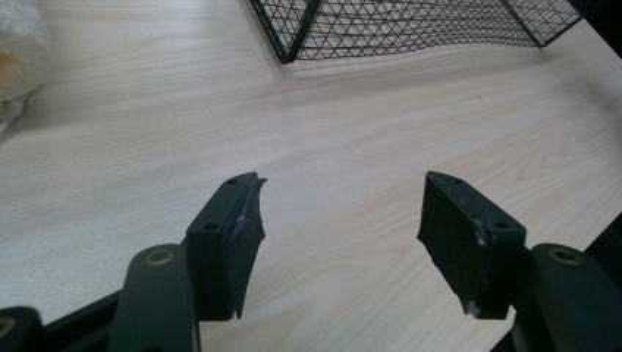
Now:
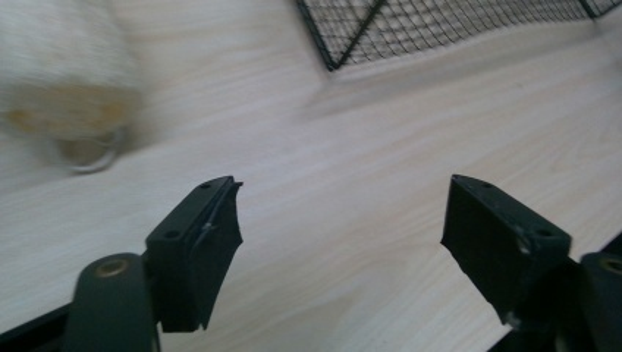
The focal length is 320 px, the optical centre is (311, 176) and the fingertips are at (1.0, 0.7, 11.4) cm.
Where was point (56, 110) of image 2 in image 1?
out of view
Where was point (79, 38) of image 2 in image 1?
out of view
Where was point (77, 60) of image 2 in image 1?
out of view
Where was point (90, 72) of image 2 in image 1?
out of view
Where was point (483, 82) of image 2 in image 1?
[443, 91]
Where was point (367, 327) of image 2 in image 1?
[325, 344]
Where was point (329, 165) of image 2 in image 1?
[281, 158]
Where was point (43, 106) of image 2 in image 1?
out of view
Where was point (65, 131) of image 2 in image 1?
out of view
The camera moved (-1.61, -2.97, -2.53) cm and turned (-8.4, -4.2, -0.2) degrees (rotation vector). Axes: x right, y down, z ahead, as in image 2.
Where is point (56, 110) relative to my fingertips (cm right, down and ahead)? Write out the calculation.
Same point in image 1: out of view, so can't triangulate
Estimated depth ≈ 12.8 cm
Right of the camera = (x - centre x) * depth / focal length = (56 - 311) * 12.8 / 320 = -10.2 cm
Down from the camera = (y - centre y) * depth / focal length = (110 - 176) * 12.8 / 320 = -2.6 cm
From the fingertips = (right, down, depth) - fingertips = (-10.2, -2.6, 12.8) - (1.0, 0.7, 11.4) = (-11.2, -3.3, 1.4) cm
Between the fingers? no
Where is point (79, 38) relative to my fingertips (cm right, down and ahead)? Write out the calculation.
Same point in image 1: out of view, so can't triangulate
Estimated depth ≈ 12.3 cm
Right of the camera = (x - centre x) * depth / focal length = (79 - 311) * 12.3 / 320 = -8.9 cm
Down from the camera = (y - centre y) * depth / focal length = (38 - 176) * 12.3 / 320 = -5.3 cm
From the fingertips = (right, down, depth) - fingertips = (-8.9, -5.3, 12.3) - (1.0, 0.7, 11.4) = (-9.9, -6.0, 0.9) cm
Between the fingers? no
